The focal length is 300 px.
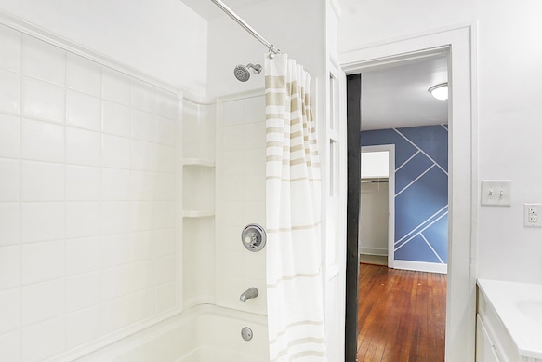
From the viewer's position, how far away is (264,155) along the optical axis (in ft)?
5.79

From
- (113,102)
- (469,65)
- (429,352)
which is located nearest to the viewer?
(113,102)

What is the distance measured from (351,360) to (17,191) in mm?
2154

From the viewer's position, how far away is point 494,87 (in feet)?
5.18

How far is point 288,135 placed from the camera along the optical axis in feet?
4.42

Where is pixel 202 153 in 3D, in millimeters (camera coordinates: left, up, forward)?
(442, 179, 1932)

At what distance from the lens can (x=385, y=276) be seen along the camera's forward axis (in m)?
4.59

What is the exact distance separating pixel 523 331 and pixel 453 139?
1.00 m

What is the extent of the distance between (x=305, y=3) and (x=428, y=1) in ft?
2.32

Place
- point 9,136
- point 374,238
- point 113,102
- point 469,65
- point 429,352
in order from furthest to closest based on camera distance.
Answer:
point 374,238, point 429,352, point 469,65, point 113,102, point 9,136

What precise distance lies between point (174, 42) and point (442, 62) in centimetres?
227

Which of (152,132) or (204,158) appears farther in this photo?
(204,158)

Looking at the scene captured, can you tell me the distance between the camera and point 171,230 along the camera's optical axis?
1.69m

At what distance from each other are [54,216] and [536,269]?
2179 millimetres

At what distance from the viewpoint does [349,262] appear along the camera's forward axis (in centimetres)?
210

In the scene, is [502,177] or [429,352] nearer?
[502,177]

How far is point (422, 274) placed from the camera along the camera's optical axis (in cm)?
474

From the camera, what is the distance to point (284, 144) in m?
1.32

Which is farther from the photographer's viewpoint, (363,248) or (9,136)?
(363,248)

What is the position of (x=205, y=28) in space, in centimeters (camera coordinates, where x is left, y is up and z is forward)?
(43, 100, 198)

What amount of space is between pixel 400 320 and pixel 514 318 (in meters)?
2.20

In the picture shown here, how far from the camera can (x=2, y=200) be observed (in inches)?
39.7

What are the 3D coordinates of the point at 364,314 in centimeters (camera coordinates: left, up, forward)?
(-100, -141, 320)
